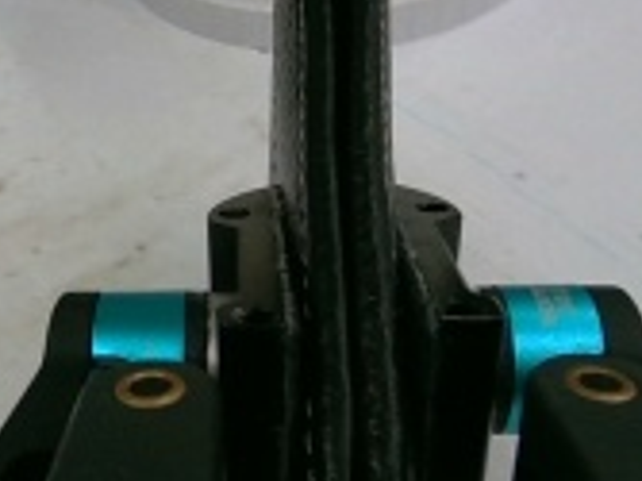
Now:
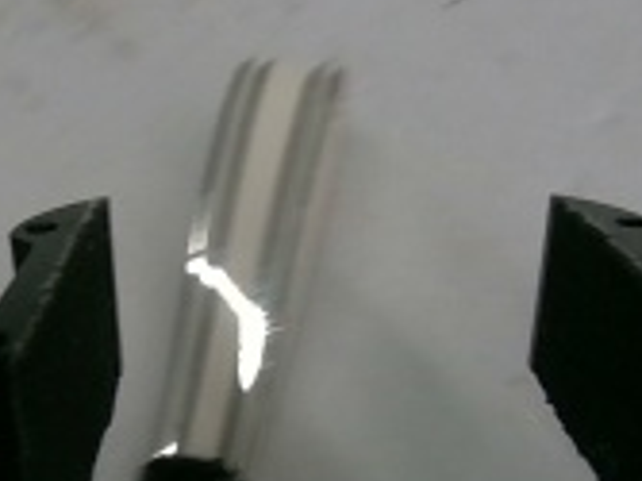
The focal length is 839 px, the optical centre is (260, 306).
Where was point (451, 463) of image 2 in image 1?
out of view
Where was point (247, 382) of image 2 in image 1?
out of view
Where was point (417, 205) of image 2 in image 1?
out of view
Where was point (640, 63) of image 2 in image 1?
out of view
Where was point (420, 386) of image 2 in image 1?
out of view
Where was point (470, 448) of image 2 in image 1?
out of view
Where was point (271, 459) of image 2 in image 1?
out of view
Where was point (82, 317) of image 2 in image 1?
on the gripper
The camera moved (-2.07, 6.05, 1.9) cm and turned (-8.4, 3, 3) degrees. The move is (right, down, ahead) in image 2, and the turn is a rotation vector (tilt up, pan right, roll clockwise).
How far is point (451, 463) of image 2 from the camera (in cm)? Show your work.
Same point in image 1: out of view, so can't triangulate
Depth by eye: about 12.7 cm
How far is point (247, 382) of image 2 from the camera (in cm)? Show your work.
Same point in image 1: out of view, so can't triangulate
Depth by eye: about 13.2 cm
